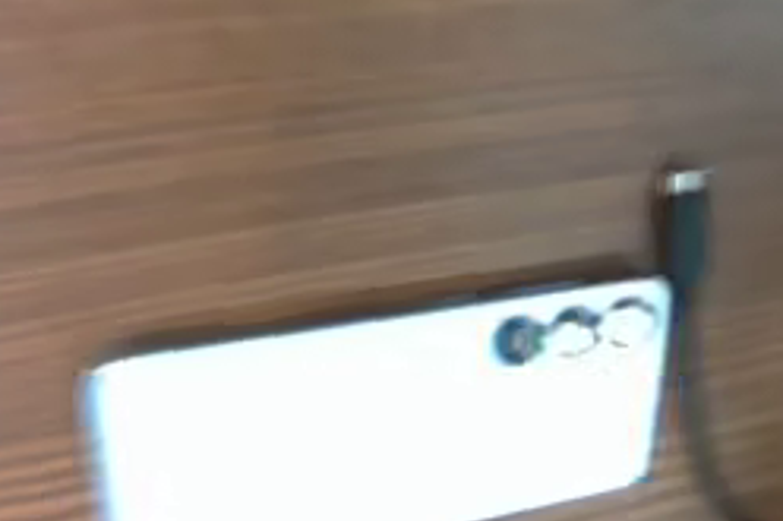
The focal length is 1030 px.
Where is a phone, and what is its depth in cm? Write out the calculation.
Pixel: (326, 440)
Edge pixels: (100, 480), (661, 391)
Span in pixels = sqrt((661 - 100)^2 + (480 - 391)^2) = 568 px
True span ≈ 15.1 cm
Distance from the camera = focal length * true span / span in pixels = 1030 * 15.1 / 568 = 27.4 cm
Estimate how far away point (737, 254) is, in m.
0.28
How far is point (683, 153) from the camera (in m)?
0.26
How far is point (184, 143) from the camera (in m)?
0.22
